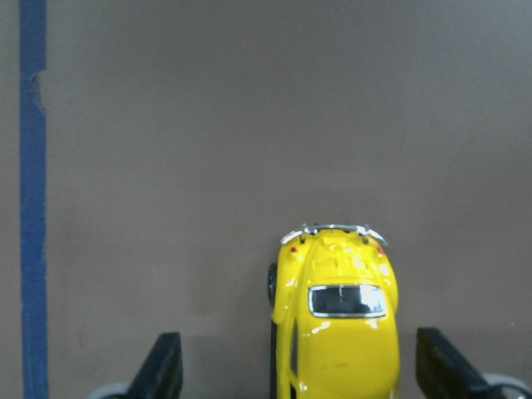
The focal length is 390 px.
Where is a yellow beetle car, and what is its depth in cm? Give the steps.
Location: (331, 278)
Edges: (271, 313), (395, 310)
Apparent size = √((395 - 271)² + (313 - 310)²) = 124 px
Physical size ≈ 4.3 cm
Distance from the camera = focal length · physical size / apparent size = 390 · 4.3 / 124 = 13.5 cm
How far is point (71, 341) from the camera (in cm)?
15.8
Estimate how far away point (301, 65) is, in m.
0.157
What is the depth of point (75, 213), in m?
0.155
